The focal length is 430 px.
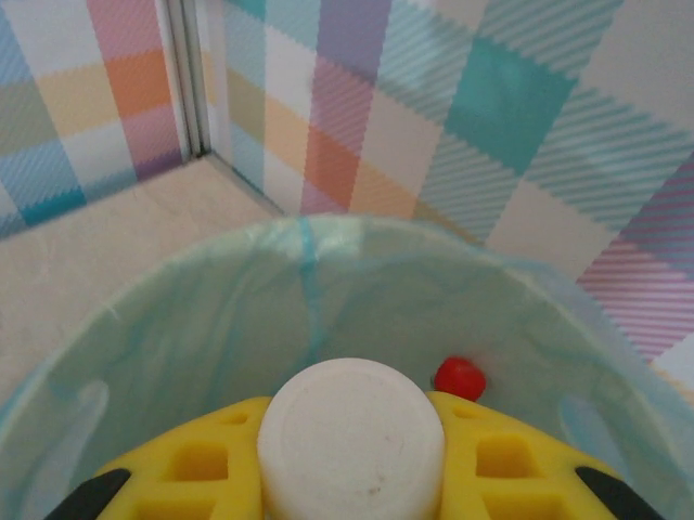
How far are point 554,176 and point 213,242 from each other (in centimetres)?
28.1

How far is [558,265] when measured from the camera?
1.262 feet

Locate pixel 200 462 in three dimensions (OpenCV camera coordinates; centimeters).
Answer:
(-2.2, 3.1, 6.5)

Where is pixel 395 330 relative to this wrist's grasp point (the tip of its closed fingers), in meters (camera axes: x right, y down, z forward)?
(0.033, 0.010, 0.183)

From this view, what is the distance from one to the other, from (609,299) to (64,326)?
57.0cm

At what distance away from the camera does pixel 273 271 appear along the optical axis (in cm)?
24.4

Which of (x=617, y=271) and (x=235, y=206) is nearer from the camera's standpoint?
(x=617, y=271)

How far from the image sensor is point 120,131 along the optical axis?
65.1cm

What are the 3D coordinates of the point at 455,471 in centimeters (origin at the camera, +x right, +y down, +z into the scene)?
(1.9, 3.4, 6.9)

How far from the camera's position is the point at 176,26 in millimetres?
595

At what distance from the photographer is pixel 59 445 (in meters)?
0.167

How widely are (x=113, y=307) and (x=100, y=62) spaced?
52.9 cm

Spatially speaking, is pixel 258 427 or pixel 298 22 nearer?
pixel 258 427

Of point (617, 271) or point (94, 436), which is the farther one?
point (617, 271)

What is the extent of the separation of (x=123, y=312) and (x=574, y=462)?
0.183 m

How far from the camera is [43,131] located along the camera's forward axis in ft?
1.870

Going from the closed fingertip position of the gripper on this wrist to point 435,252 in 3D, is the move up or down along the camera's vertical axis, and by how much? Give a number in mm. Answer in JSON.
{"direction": "up", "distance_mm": 40}

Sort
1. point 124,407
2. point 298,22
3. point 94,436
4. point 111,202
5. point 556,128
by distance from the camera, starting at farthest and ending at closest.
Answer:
point 111,202
point 298,22
point 556,128
point 124,407
point 94,436

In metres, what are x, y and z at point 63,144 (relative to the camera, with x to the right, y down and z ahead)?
(-0.396, -0.166, 0.600)

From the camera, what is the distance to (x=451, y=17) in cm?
34.4

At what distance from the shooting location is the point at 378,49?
40.8cm

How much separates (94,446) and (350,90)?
1.303 feet

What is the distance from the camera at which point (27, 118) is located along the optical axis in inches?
21.52

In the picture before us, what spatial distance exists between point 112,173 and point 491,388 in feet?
2.188

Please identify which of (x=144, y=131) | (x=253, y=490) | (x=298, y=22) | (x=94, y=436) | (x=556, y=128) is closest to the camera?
(x=253, y=490)

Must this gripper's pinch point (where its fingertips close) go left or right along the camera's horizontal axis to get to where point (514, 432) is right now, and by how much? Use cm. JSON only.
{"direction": "right", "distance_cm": 2.8}

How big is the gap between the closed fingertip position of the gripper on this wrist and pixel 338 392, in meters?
0.019
